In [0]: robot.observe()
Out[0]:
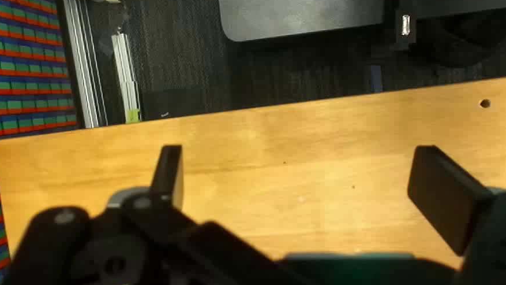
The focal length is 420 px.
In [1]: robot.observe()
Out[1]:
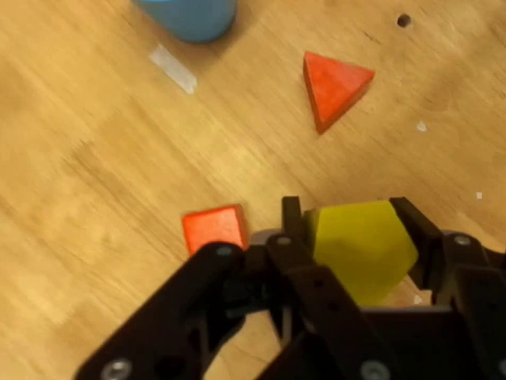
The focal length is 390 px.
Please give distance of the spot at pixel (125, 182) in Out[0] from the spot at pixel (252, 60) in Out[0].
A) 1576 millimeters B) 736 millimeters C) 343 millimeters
B)
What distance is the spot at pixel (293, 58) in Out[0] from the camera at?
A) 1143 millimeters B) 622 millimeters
A)
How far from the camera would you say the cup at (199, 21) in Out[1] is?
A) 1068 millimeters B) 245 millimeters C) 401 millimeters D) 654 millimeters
B)
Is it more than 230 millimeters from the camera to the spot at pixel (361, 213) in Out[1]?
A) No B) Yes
A)
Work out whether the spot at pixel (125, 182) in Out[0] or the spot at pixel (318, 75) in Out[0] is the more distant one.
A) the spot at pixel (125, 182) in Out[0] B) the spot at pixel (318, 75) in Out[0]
B)
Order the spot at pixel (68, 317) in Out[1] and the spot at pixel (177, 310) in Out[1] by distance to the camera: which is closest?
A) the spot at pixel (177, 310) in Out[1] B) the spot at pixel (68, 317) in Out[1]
A)
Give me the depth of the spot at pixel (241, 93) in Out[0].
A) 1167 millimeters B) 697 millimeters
A)
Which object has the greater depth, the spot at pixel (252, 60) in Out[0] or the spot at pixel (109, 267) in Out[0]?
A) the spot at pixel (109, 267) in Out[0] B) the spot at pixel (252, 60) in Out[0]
B)
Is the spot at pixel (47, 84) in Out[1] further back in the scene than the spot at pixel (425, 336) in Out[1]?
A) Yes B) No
A)
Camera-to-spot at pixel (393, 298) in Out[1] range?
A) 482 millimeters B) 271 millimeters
B)
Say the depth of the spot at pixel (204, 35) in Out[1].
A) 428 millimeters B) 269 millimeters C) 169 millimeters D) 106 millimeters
B)
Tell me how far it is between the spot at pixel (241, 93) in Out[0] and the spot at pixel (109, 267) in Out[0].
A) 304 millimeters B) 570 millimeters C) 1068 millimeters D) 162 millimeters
C)
